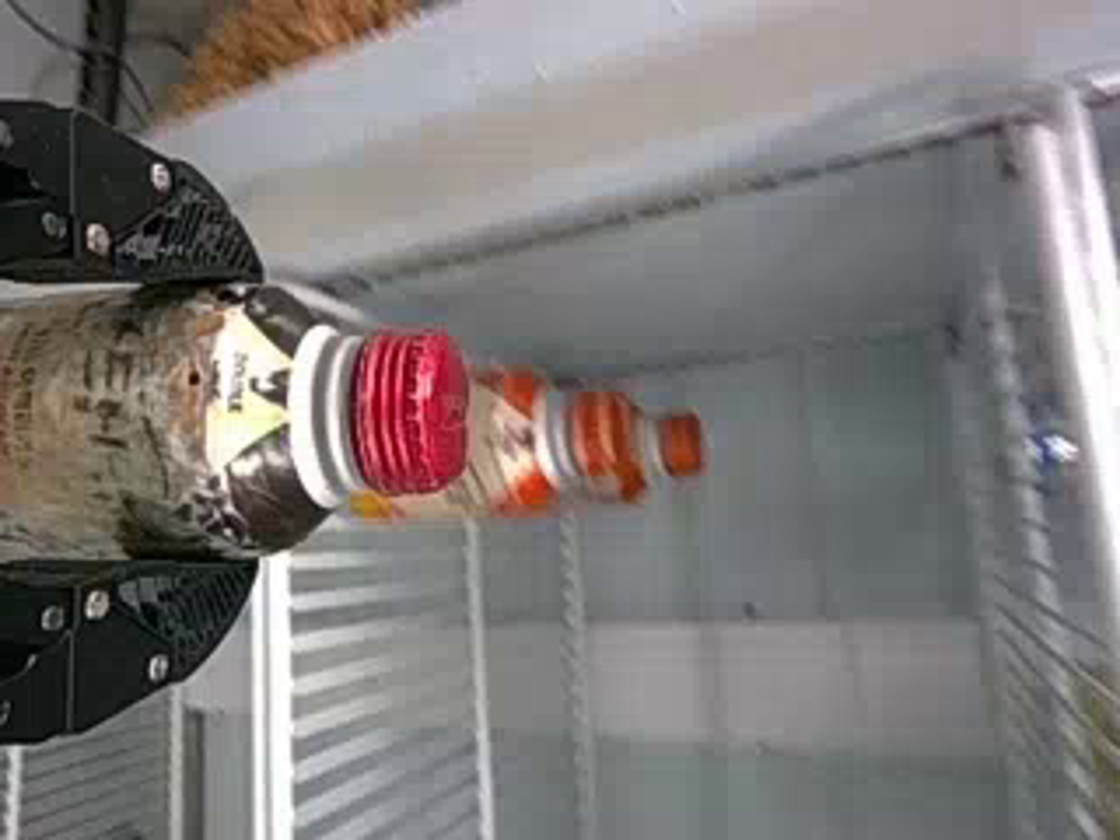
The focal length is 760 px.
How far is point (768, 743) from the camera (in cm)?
52.8
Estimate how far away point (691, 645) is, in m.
0.556
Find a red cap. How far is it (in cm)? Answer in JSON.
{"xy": [411, 411], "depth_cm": 13.2}
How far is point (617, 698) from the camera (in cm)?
57.9
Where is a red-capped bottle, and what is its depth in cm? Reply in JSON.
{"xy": [159, 421], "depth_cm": 13.4}
